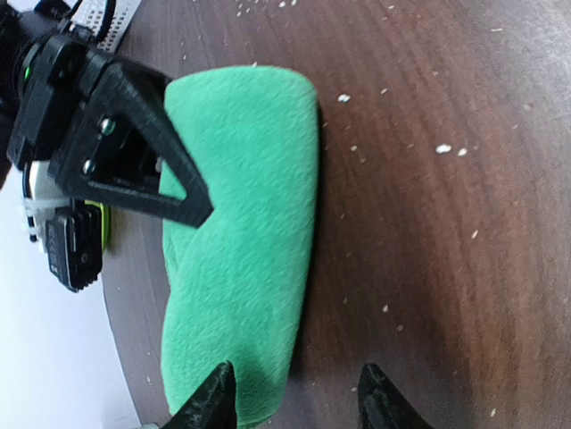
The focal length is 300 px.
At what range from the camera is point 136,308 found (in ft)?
1.080

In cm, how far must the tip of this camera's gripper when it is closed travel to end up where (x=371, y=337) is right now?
4.1

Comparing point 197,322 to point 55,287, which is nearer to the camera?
point 197,322

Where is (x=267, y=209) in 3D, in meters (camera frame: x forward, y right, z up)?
(0.110, -0.010, 0.005)

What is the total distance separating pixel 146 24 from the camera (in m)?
0.315

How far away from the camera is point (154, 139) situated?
0.111 m

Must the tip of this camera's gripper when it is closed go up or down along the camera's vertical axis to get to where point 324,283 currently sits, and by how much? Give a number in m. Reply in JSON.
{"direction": "up", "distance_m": 0.026}

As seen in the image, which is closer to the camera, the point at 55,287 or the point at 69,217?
the point at 69,217

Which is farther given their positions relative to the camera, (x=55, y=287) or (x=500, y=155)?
(x=55, y=287)

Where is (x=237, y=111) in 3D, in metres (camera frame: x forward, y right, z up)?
(0.104, -0.020, 0.041)

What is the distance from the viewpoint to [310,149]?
0.377 ft

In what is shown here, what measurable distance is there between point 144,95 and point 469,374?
16.9 cm

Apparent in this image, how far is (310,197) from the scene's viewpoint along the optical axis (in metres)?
0.117

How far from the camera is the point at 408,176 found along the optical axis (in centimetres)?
10.6

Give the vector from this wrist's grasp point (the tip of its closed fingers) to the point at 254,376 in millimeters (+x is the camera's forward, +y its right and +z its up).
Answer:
(18, -17, -9)

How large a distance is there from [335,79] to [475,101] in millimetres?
64

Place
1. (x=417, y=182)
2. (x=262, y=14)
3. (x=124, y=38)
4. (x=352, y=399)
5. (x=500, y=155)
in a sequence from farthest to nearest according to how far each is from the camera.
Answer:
1. (x=124, y=38)
2. (x=262, y=14)
3. (x=352, y=399)
4. (x=417, y=182)
5. (x=500, y=155)

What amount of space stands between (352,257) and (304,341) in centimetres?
5.3

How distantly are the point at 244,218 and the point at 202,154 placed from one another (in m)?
0.030

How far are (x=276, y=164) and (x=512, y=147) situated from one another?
0.277 ft

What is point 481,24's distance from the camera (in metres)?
0.079

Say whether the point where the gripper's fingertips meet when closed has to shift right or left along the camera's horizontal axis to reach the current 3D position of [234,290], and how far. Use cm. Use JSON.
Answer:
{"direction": "left", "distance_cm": 2.3}

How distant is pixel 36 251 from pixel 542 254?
63.5cm

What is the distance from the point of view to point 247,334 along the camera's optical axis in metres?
0.110

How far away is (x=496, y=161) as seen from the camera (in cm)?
8.3

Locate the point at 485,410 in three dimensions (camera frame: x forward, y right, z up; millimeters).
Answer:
(83, 73, -71)

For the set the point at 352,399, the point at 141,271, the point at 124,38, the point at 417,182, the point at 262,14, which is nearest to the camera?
the point at 417,182
